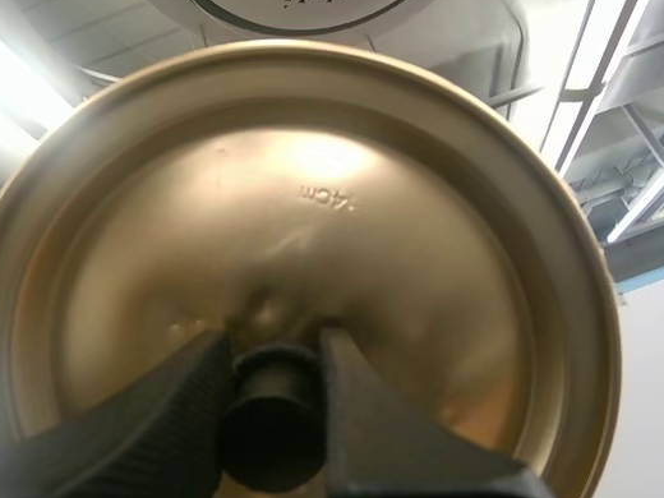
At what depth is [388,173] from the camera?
132 mm

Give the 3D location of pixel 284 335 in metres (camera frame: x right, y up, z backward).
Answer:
(-0.013, -0.023, -0.136)

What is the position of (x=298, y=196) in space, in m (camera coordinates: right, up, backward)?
(-0.009, 0.014, -0.133)

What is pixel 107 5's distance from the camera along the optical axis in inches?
73.33

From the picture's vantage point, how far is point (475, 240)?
133 mm

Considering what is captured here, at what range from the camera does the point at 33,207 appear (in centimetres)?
12.7

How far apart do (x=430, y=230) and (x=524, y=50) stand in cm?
214.0

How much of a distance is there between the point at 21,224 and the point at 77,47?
2.24 metres

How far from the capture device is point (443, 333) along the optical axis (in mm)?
136

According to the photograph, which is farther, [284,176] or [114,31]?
[114,31]

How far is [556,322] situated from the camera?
13.1 cm

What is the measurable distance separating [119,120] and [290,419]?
0.09 metres

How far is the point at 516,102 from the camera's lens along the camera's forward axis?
2.09 metres

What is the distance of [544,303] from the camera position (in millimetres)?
132

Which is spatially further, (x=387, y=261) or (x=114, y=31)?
(x=114, y=31)

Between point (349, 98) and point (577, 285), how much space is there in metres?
0.08
